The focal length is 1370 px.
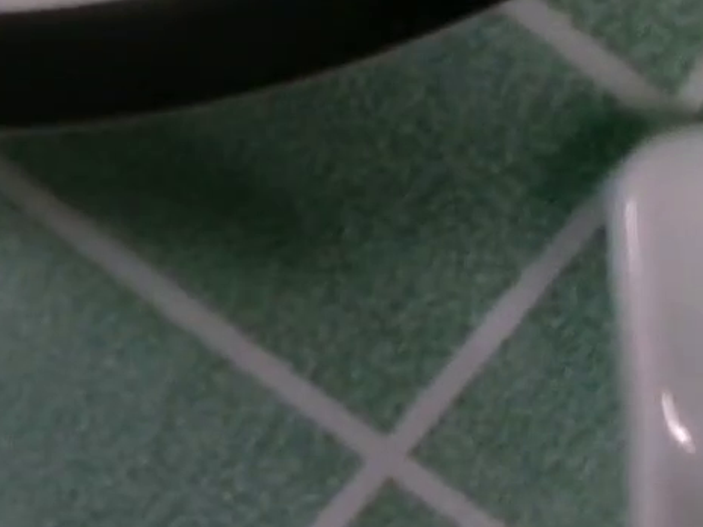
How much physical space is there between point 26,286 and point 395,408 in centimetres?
3.6

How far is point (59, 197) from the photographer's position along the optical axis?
122 millimetres

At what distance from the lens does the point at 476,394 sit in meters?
0.128

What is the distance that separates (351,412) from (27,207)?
1.39 inches

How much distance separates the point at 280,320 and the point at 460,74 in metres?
0.027

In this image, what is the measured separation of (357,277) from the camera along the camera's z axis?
0.125 m

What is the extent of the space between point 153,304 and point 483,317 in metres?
0.030

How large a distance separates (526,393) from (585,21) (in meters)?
0.033

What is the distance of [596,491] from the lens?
130 millimetres

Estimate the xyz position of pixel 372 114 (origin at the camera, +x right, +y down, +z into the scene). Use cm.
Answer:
(0.2, -1.3, 12.3)

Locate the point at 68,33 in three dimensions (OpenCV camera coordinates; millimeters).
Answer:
(-20, -17, 97)

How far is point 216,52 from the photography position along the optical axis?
0.098 metres

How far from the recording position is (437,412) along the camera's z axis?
128 millimetres

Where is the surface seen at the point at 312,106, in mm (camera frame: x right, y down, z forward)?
(-3, -14, 122)

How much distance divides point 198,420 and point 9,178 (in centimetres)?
2.8

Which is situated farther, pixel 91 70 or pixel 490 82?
pixel 490 82

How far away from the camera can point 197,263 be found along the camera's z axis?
12.4 centimetres

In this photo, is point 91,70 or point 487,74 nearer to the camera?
point 91,70

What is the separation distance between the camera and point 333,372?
0.127 metres

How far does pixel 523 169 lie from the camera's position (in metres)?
0.124
